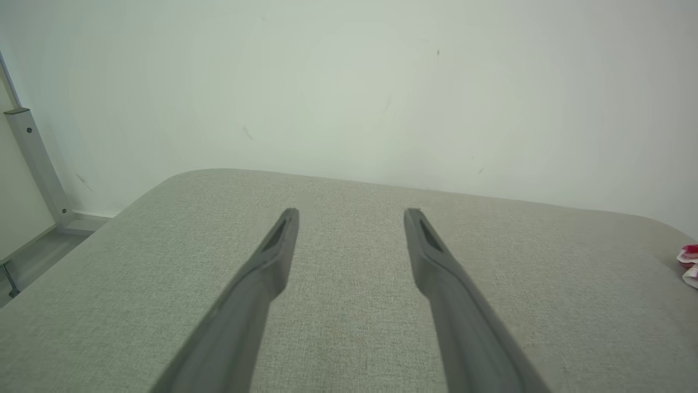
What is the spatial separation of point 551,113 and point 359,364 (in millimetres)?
663

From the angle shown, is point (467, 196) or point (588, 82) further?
point (588, 82)

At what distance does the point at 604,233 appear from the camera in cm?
42.4

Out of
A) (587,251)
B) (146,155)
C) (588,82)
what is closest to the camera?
(587,251)

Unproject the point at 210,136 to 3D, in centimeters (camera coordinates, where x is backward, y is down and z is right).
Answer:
(-61.8, -12.2, -32.2)

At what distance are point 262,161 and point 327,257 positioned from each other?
0.422 m

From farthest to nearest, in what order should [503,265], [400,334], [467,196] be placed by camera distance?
[467,196]
[503,265]
[400,334]

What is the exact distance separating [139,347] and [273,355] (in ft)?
0.337

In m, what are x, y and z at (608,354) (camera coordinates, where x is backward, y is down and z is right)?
(-0.228, 0.152, 0.237)

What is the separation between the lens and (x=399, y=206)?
1.340 ft

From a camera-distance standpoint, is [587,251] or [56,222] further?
[56,222]

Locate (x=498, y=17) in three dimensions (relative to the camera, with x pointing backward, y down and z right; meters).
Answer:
(-0.505, -0.331, 0.291)

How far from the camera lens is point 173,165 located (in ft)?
2.140

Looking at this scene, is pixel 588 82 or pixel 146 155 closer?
pixel 588 82

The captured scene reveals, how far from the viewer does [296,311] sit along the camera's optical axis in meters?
0.234

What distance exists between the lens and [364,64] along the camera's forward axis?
1.791 feet

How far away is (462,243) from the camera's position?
337 mm

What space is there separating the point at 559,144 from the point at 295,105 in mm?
623

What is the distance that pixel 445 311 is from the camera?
68mm

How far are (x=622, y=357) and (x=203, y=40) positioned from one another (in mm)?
767

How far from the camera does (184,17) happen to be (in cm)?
50.9

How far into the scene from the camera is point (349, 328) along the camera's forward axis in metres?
0.225

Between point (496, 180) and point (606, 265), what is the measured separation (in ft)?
1.143
